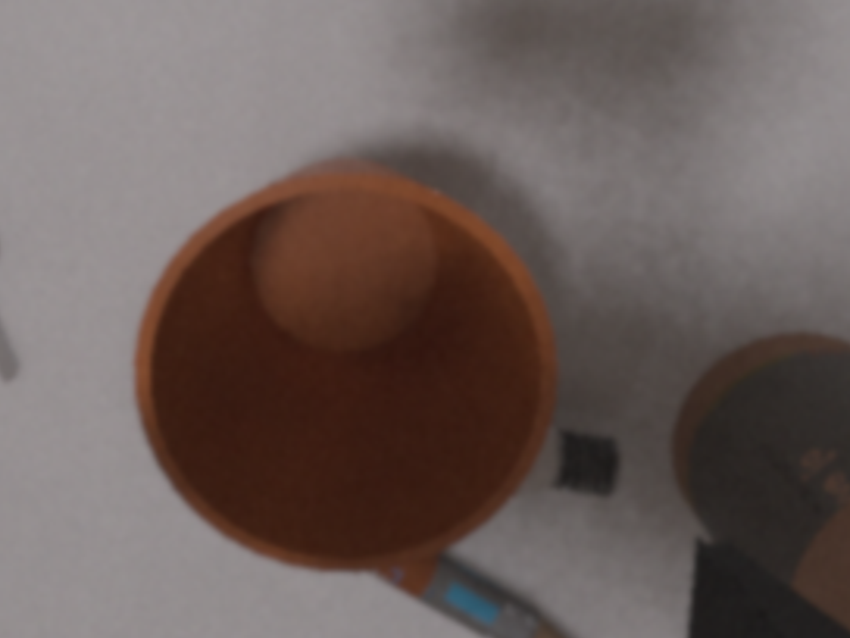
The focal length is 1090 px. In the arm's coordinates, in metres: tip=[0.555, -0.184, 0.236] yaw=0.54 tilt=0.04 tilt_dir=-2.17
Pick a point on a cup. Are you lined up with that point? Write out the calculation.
Cup: pixel (345, 370)
Going straight down, the gripper lands at: (324, 274)
Offset right in the picture ≈ 0.006 m
Offset up in the picture ≈ -0.023 m
Picture right, in the arm's axes = (cos(yaw), sin(yaw)) = (cos(0.54), sin(0.54)) = (0.858, 0.514)
Picture up, in the arm's axes = (-sin(yaw), cos(yaw)) = (-0.514, 0.858)
Move = offset right × picture right + offset up × picture up = 0.006 × (0.858, 0.514) + (-0.023) × (-0.514, 0.858) = (0.017, -0.017) m
Goal = tip + move = (0.555, -0.184) + (0.017, -0.017) = (0.572, -0.201) m
Distance to move = √(0.017² + (-0.017)²) = 0.024 m
Lined up (within 0.02 m)? 0.024 ≥ 0.02, so no
